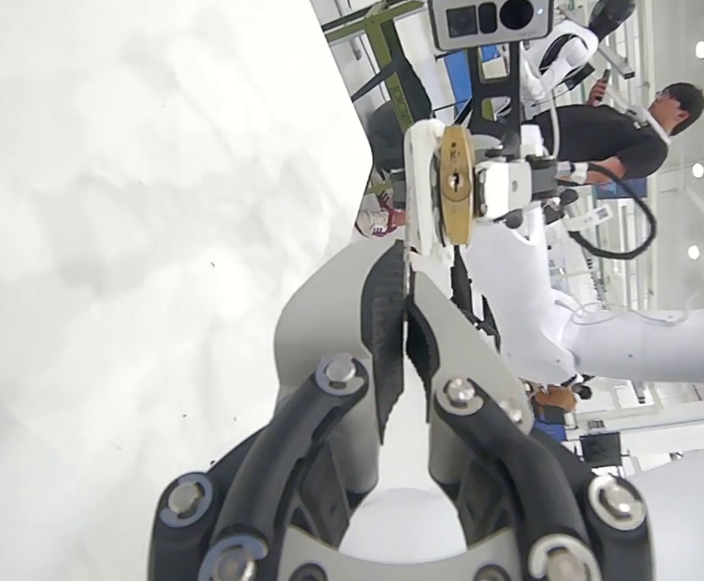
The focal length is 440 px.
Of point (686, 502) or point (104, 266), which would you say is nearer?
point (104, 266)

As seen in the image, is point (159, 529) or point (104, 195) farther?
point (104, 195)

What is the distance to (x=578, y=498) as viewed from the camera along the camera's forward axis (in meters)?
0.071

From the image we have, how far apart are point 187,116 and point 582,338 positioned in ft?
1.534

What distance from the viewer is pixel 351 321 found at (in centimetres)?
10.2

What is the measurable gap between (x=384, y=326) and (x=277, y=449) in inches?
1.68

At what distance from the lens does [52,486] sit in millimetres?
190

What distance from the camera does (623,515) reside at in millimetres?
66

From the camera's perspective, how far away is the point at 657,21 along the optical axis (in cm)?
409.1

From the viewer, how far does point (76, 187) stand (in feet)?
0.749

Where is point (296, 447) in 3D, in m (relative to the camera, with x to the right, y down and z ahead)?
(-0.010, 0.028, 0.080)

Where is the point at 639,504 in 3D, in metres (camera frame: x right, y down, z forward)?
(0.048, 0.036, 0.067)

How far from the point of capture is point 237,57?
0.385m

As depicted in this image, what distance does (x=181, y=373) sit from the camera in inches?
10.50

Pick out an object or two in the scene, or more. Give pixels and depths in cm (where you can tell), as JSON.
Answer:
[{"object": "brass padlock", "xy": [455, 184]}, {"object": "key", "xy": [407, 273], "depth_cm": 12.3}]

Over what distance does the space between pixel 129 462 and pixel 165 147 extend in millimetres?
185

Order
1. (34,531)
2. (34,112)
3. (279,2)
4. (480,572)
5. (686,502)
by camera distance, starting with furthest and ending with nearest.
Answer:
(279,2)
(686,502)
(34,112)
(34,531)
(480,572)

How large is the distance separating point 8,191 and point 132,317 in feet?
0.260
